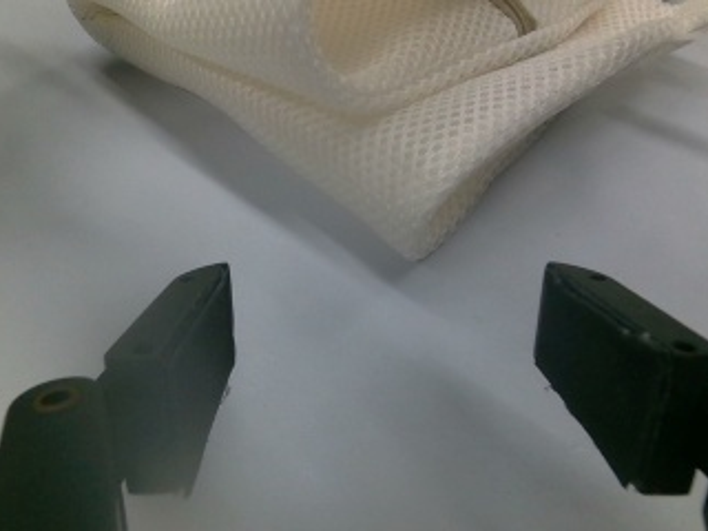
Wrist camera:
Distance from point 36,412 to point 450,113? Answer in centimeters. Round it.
13 centimeters.

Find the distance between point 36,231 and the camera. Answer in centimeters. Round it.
18 centimeters.

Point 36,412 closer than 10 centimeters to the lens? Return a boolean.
True

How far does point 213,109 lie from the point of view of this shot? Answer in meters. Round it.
0.21 meters.

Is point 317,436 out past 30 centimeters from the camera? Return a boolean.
False

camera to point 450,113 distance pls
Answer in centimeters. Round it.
15 centimeters.

